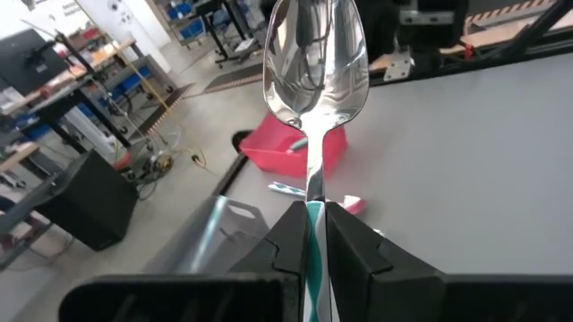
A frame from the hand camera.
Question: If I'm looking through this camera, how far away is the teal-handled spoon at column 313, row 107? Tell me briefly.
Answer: Depth: 0.12 m.

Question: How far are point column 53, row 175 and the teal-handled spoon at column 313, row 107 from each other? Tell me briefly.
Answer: Just about 2.90 m.

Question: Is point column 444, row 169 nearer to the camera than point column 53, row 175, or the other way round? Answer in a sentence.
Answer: Point column 444, row 169 is nearer the lens.

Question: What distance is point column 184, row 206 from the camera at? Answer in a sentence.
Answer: I'd estimate 2.26 m.

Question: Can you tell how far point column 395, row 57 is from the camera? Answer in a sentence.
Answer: I'd say 0.68 m.

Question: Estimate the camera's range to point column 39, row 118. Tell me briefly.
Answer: 2.68 m from the camera.

